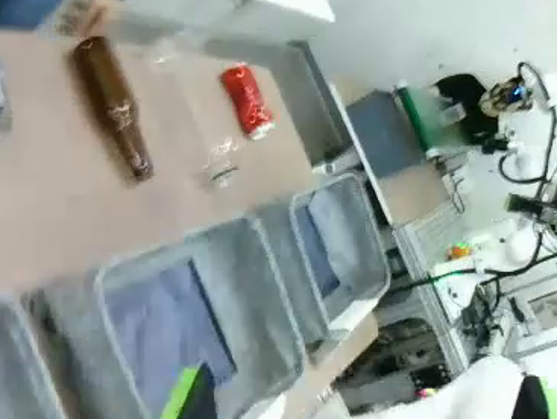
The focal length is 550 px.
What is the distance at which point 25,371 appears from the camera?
38.0 cm

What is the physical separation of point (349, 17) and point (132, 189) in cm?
286.4

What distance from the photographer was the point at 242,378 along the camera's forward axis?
2.237 ft

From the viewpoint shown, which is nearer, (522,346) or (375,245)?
(375,245)

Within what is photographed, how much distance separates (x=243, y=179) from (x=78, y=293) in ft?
1.560

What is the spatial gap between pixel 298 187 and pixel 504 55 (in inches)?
93.43

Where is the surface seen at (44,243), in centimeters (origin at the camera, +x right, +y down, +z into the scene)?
(-24.5, 3.2, 54.1)

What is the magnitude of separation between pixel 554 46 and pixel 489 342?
68.55 inches

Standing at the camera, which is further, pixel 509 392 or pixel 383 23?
pixel 383 23

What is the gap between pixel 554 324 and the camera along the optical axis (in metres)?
2.356

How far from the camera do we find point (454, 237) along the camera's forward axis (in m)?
2.287

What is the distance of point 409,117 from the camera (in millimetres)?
1899

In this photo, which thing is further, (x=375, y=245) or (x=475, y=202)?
(x=475, y=202)

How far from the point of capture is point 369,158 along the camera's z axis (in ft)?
6.082

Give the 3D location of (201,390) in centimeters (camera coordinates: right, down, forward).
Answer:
(-2.0, 4.6, 13.5)

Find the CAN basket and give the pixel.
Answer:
[368, 245]

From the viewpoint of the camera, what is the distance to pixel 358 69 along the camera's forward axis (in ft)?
10.927

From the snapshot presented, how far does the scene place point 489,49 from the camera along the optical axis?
9.536 ft
